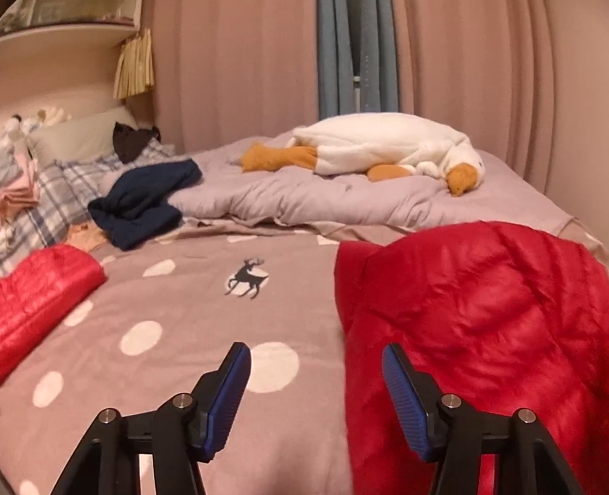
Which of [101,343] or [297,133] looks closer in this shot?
[101,343]

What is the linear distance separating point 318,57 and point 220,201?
0.97m

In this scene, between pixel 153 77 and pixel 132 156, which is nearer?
pixel 132 156

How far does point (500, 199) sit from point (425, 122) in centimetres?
31.7

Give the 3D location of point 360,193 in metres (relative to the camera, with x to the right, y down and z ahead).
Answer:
(0.111, -0.110, 0.535)

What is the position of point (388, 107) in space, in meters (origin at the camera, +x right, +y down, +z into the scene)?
(0.378, -0.662, 1.119)

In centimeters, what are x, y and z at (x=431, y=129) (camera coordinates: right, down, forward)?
(36.5, -35.7, 69.5)

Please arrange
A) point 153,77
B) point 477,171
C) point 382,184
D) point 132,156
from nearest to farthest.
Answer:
point 382,184
point 477,171
point 132,156
point 153,77

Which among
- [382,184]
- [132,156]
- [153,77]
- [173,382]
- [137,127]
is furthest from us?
[137,127]

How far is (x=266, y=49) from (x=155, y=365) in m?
1.44

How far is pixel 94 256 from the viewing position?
0.56 m

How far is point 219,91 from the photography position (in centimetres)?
127.8

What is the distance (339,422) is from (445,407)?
18.8 cm

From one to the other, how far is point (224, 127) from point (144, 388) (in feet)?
4.65

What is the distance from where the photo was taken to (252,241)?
0.53m

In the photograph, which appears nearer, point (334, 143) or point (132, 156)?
point (334, 143)

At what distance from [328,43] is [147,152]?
1005 millimetres

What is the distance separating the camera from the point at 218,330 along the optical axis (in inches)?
13.02

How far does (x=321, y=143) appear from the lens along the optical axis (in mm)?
705

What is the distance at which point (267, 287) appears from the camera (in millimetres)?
413

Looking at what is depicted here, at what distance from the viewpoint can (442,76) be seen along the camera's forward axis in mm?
987

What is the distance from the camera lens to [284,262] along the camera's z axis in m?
0.47

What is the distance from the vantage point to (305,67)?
114.2 centimetres
